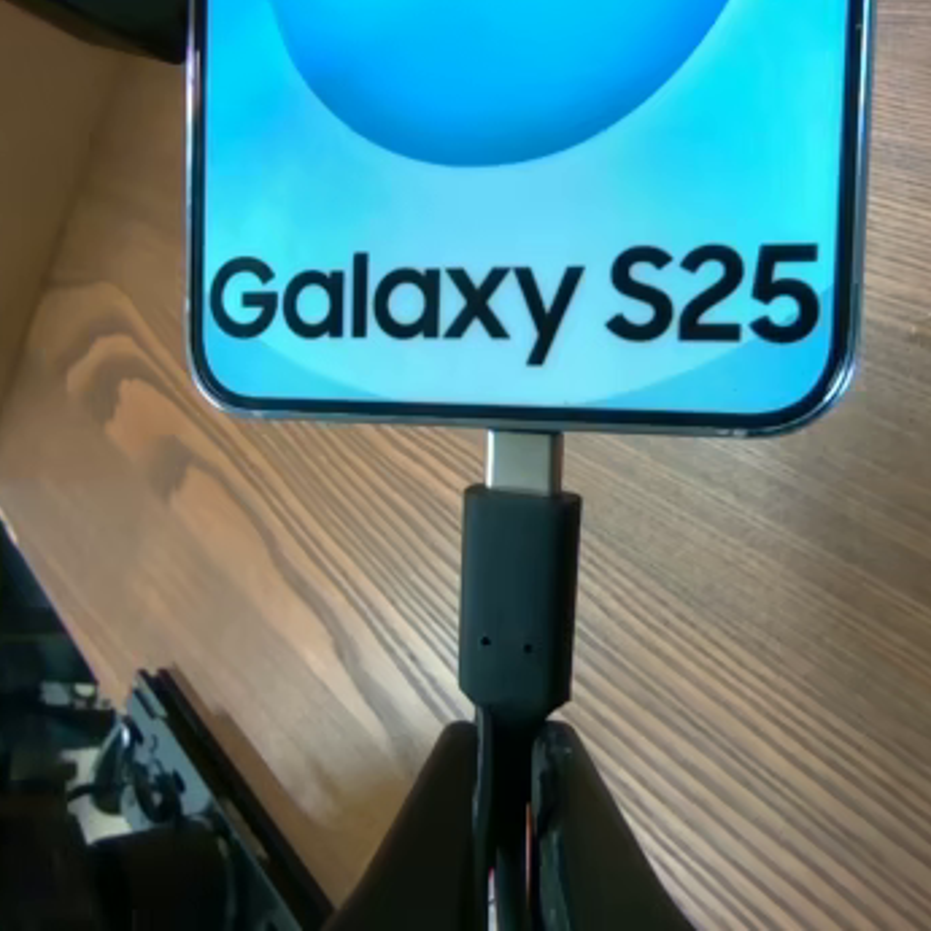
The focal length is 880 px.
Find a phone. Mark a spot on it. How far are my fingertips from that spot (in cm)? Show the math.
Where the fingertips would meet: pixel (510, 764), depth ≈ 9.5 cm
Phone: pixel (530, 149), depth ≈ 8.3 cm
Forward = object depth - fingertip depth = 8.3 - 9.5 = -1.2 cm
Right of the fingertips ≈ 0.2 cm
Down from the fingertips ≈ -6.3 cm
Distance = √(forward² + right² + down²) = √((-1.2)² + 0.2² + (-6.3)²) = 6.4 cm
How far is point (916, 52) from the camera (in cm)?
30.6
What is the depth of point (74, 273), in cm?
73.8
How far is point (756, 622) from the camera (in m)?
0.31
